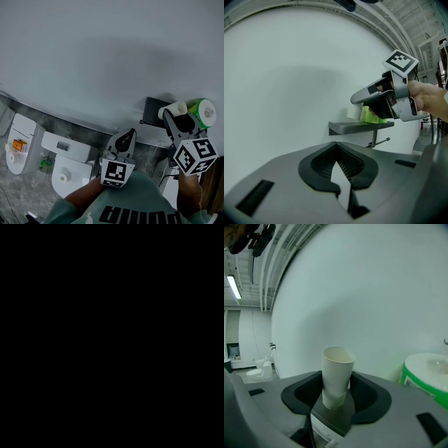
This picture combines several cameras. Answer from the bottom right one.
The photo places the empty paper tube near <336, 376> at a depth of 0.08 metres.
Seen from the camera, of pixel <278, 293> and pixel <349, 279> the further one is pixel <278, 293>.
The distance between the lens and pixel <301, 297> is 0.28 metres.
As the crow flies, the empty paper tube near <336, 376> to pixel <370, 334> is 0.09 metres.
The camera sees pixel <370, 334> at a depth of 0.12 metres.
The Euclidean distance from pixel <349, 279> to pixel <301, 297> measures 0.25 metres.
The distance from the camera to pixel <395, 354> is 0.09 metres.
